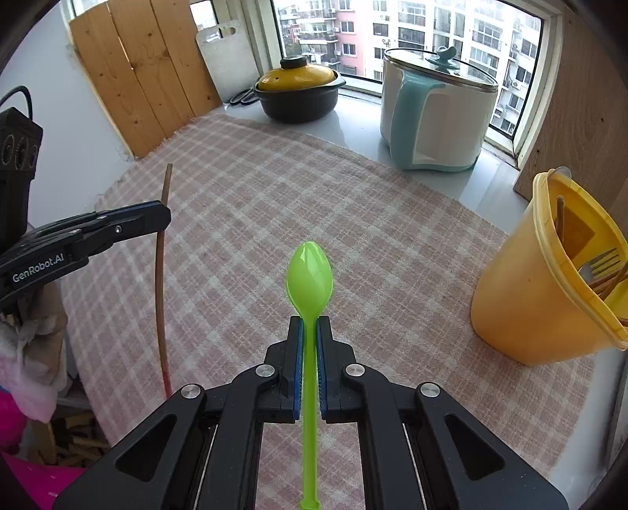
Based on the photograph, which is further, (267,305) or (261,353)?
(267,305)

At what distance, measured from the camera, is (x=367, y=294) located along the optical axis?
22.6cm

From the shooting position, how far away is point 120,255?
11.63 inches

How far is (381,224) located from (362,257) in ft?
0.160

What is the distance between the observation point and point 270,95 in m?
0.341

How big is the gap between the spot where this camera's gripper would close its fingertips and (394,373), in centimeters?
11.1

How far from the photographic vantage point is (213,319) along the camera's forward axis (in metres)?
0.231

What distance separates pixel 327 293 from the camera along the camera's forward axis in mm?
124

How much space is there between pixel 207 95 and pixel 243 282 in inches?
21.31

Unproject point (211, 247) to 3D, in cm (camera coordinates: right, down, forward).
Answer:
(-11.9, -1.6, 27.6)

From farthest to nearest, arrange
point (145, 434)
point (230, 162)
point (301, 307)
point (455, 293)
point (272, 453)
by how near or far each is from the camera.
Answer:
point (230, 162) → point (455, 293) → point (272, 453) → point (301, 307) → point (145, 434)

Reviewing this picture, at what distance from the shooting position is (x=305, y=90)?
32.6 cm

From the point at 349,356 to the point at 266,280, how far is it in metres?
0.166

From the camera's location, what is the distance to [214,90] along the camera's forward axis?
481mm

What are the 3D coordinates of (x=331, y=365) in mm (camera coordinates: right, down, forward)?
(8, 38, 83)

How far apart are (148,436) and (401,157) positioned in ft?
1.070

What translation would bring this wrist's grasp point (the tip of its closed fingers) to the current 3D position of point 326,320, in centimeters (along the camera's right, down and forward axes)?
(0.7, -0.7, -1.3)

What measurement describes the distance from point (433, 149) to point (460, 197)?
0.074m

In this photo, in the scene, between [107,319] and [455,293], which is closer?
[455,293]

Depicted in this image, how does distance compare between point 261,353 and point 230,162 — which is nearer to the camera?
point 261,353

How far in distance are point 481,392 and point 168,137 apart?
73.6 cm

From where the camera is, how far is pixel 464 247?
0.770 ft

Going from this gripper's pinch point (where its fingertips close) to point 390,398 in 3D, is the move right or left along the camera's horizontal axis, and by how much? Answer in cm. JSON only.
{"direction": "right", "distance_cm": 2.4}

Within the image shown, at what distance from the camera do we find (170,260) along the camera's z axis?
0.276 m

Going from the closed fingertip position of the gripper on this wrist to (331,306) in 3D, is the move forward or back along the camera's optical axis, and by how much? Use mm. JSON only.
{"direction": "forward", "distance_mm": 95}

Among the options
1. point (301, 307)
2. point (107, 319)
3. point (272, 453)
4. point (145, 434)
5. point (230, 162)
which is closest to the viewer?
point (145, 434)

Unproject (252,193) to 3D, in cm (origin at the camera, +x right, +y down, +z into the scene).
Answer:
(-7.7, -9.2, 31.3)
